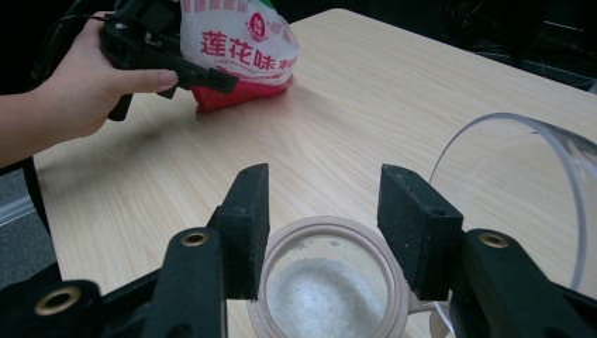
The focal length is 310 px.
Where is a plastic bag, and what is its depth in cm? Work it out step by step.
Location: (237, 37)
Opposite edges: (186, 58), (290, 32)
Size in pixels = √((290 − 186)² + (58 − 32)²) = 107 px
Actual size ≈ 11.8 cm
Distance = focal length × actual size / size in pixels = 310 × 11.8 / 107 = 34.2 cm
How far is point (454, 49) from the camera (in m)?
0.492
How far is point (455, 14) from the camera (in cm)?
162.2
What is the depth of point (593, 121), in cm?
35.5
